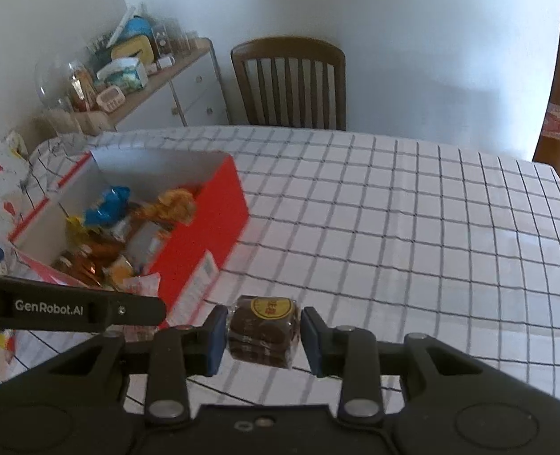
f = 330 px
The camera depth at pixel (x=344, y=279) is 36.5 cm.
From the camera, pixel (x=66, y=105) is more distant than pixel (x=366, y=239) by 24.7 cm.
The distance of pixel (x=493, y=86) from pixel (x=239, y=218) is about 104.8 cm.
